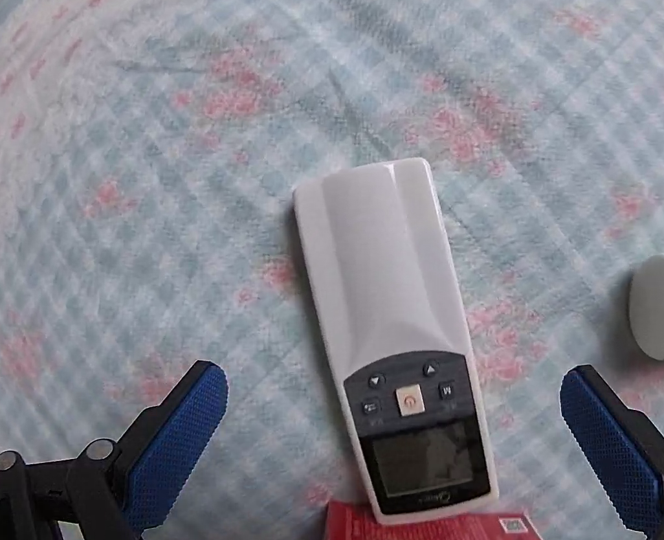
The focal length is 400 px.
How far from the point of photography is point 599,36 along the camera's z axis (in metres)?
0.147

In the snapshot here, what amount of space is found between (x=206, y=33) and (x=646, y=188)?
237 mm

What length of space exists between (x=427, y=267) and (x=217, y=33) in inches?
6.05

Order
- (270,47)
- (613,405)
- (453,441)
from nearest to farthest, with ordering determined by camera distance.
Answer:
(613,405), (453,441), (270,47)

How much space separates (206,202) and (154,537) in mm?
192

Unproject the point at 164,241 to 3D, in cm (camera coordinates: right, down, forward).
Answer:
(-7.9, -1.3, 17.5)

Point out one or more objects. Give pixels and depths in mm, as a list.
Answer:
- white remote (395, 324): 149 mm

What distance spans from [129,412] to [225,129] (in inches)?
5.82

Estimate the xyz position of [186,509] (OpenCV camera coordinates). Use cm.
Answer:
(-8.3, 12.7, 17.6)

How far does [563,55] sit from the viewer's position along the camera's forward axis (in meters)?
0.151

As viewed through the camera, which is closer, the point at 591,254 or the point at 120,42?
the point at 591,254

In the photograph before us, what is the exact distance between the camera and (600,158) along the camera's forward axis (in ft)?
0.495

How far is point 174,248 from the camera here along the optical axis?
0.574 feet

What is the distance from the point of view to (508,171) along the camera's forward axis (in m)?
0.157

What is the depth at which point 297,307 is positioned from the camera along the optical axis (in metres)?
0.170

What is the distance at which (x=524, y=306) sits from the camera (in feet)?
0.523

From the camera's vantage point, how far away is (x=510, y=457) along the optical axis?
0.529ft

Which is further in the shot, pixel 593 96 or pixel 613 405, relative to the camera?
pixel 593 96
